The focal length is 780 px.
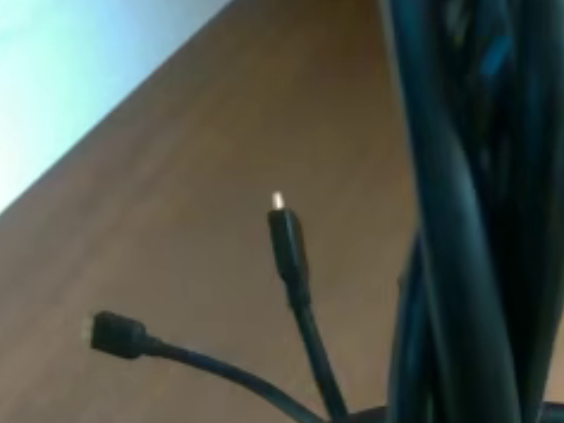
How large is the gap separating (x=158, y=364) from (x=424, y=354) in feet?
1.748

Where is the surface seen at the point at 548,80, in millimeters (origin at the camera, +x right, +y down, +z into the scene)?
(27, -13, 75)

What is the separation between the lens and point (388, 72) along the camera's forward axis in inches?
31.70

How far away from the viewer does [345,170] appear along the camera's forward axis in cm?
70.8

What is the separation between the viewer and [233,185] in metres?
0.724

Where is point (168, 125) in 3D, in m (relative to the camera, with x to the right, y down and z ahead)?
(-0.104, -0.084, 0.805)

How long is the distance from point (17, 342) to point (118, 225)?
126 mm

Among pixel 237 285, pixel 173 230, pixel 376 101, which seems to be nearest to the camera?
pixel 237 285

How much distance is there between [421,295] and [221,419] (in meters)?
0.490

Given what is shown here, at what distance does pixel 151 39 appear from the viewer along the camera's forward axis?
0.863 meters

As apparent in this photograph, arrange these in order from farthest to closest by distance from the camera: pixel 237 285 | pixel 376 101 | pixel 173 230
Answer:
pixel 376 101 > pixel 173 230 > pixel 237 285

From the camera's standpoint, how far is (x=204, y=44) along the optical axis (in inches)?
35.71

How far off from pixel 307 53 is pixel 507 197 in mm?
798

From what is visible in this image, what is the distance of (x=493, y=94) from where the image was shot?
3.10 inches

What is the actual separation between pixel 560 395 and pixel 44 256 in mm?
435

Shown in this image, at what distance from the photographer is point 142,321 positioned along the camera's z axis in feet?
2.054

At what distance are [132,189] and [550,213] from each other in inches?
26.98

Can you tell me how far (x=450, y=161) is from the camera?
76 millimetres

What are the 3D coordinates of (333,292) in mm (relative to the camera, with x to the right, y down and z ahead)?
(41, 62, 608)

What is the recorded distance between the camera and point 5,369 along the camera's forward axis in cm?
62.3

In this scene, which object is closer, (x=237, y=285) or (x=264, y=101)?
(x=237, y=285)
